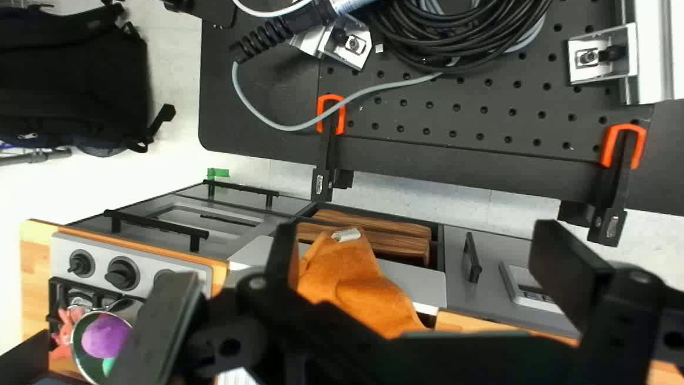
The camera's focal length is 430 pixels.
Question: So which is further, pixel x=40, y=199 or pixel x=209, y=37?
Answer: pixel x=40, y=199

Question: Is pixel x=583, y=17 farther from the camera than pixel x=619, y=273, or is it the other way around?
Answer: pixel x=583, y=17

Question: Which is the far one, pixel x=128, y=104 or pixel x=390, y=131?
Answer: pixel x=128, y=104

